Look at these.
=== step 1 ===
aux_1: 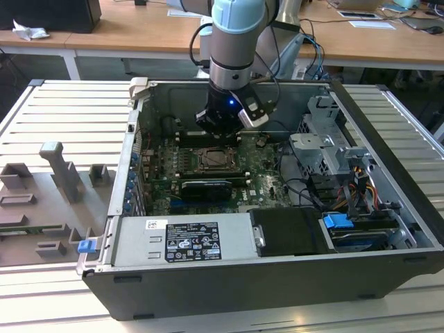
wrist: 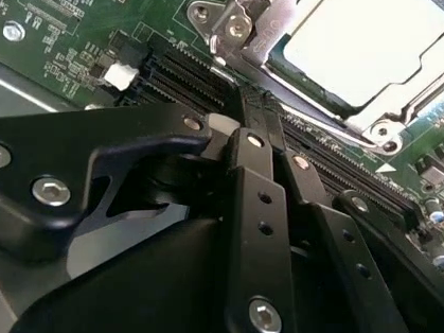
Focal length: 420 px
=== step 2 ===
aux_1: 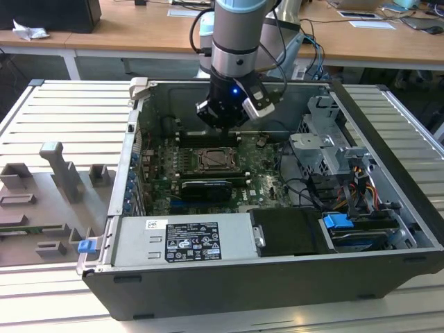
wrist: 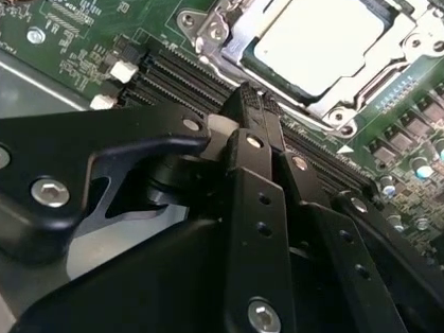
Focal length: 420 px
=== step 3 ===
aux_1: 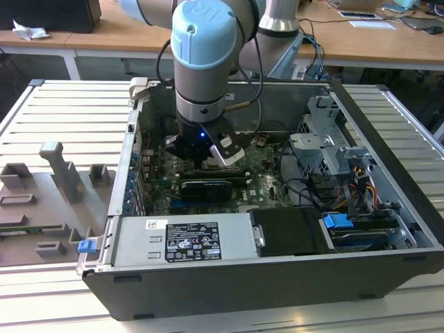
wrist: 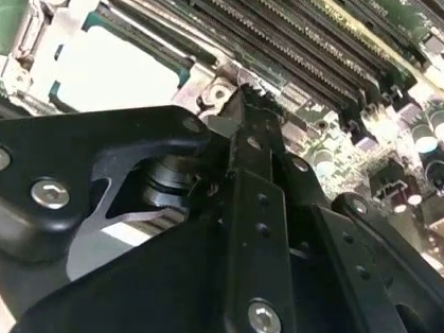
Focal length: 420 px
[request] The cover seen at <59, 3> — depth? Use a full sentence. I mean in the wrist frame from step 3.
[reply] The picture puts the cover seen at <59, 3> at a depth of 143 mm.
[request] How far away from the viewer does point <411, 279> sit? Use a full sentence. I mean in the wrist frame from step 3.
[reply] Along the camera's viewing axis, point <411, 279> is 98 mm out.
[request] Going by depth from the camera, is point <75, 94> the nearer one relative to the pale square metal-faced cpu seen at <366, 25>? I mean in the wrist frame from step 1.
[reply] No.
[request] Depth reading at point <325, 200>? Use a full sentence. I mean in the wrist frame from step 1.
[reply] From the lens, point <325, 200> is about 113 mm away.
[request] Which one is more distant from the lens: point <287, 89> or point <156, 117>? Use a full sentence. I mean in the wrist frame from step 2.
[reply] When point <287, 89> and point <156, 117> are compared by camera distance, the farther is point <287, 89>.
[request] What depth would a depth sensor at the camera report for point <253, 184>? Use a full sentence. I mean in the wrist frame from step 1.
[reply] The estimated depth of point <253, 184> from the camera is 96 mm.
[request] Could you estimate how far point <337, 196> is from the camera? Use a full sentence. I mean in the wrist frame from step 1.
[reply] The estimated depth of point <337, 196> from the camera is 119 mm.
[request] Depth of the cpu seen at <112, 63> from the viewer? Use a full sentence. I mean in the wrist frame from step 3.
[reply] From where the picture was taken, the cpu seen at <112, 63> is about 156 mm away.
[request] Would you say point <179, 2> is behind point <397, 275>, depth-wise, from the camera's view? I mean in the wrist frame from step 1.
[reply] Yes.
